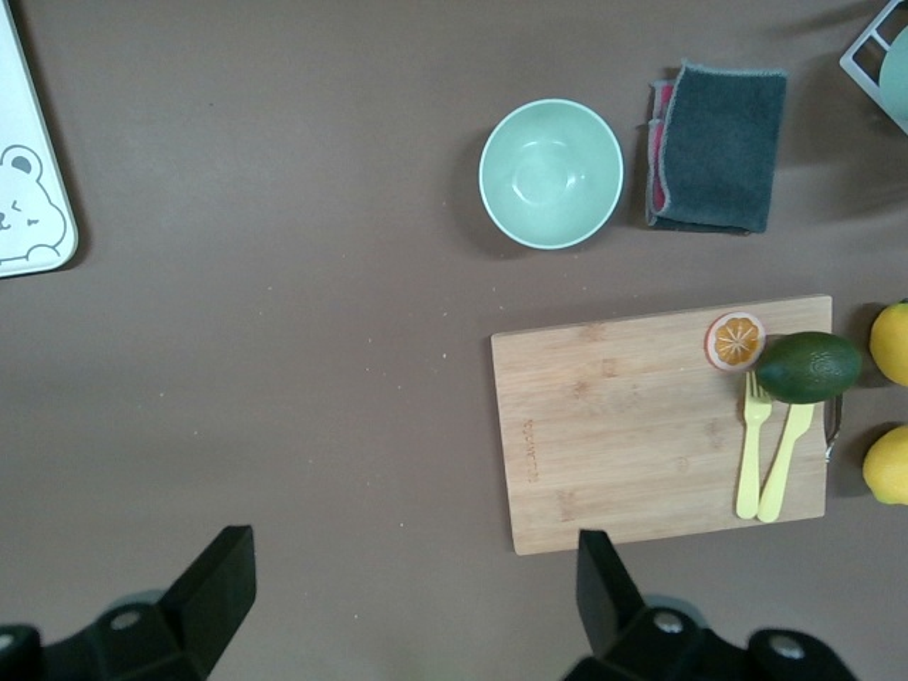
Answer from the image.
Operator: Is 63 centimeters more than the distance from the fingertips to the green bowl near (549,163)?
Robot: Yes.
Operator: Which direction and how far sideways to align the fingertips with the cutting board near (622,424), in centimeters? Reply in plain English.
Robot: The lateral offset of the cutting board near (622,424) from the gripper fingertips is 17.7 centimeters right.
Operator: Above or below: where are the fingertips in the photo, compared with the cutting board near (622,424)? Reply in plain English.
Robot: The fingertips appear below the cutting board near (622,424) in the photo.
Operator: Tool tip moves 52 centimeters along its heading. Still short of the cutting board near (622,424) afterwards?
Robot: No.
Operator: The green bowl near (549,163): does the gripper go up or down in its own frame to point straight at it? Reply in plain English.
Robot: To aim directly at the green bowl near (549,163), the end effector must shift, in its own frame, up.
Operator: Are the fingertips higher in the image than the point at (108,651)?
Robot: Yes.
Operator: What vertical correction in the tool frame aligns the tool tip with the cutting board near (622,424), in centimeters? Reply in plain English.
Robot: The TCP, moving up or down in the end effector's frame to center on the cutting board near (622,424), needs to go 6.5 centimeters down.
